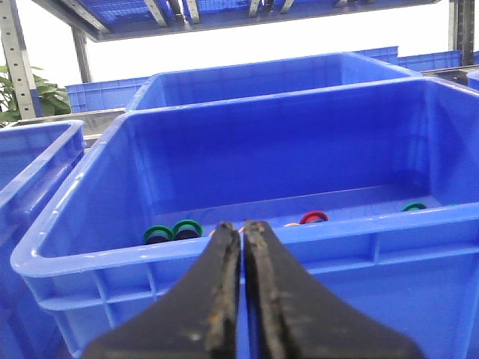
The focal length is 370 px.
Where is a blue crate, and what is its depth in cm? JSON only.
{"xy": [193, 86], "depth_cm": 78.5}
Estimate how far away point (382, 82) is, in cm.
50.4
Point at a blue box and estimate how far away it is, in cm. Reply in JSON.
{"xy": [358, 151], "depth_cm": 53.5}
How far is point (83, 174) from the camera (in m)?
0.314
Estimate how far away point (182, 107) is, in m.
0.489
